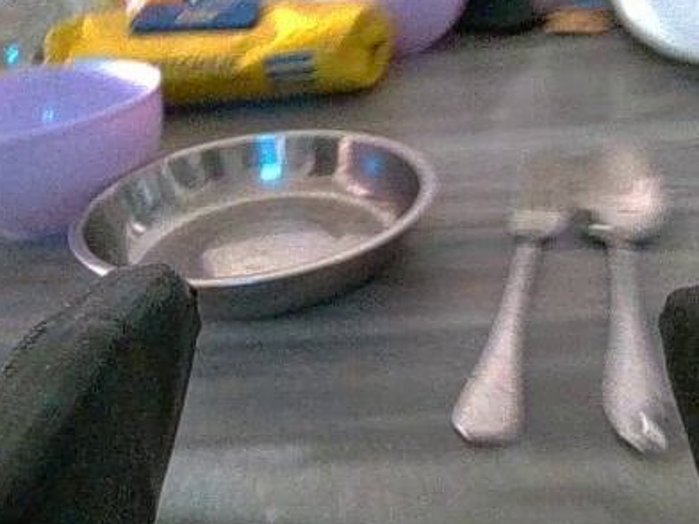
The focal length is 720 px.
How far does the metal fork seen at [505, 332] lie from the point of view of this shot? It's roughly 25.6 centimetres from the lens.
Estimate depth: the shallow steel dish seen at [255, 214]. The shallow steel dish seen at [255, 214] sits about 36.0 centimetres away.
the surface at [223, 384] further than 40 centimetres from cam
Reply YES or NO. NO
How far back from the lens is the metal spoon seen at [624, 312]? About 25.9 centimetres.
